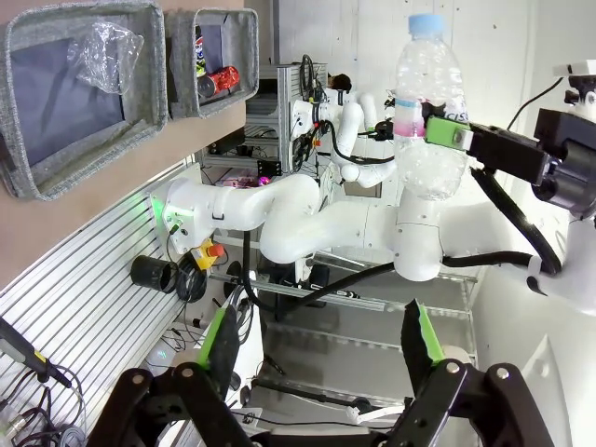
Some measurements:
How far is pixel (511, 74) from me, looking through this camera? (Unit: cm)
About 276.3 cm from the camera.
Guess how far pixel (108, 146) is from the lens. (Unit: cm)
Approximately 44.5 cm.
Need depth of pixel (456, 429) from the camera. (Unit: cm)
263.3 cm or so.
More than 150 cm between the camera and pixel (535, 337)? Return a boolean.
True
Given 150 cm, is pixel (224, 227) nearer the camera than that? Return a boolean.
True
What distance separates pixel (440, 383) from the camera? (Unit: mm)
Looks like 93 mm.
